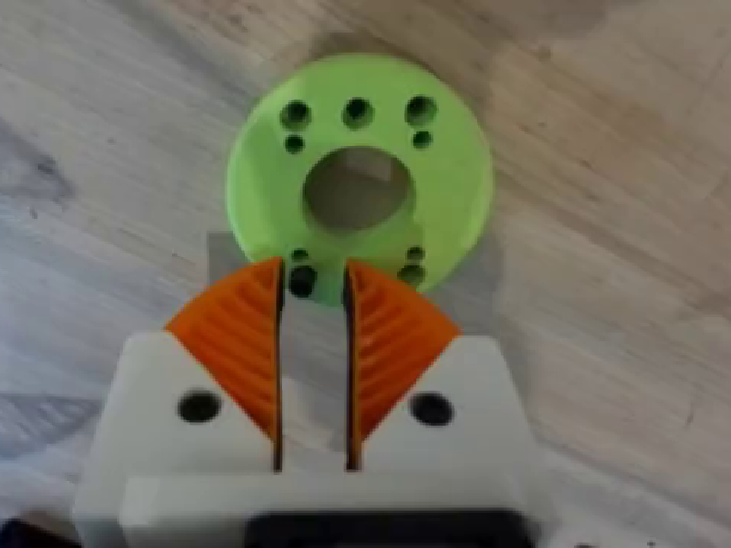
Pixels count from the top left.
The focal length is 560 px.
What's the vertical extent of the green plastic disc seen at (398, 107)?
~1.3 inches
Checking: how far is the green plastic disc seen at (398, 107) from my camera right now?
~6.9 inches
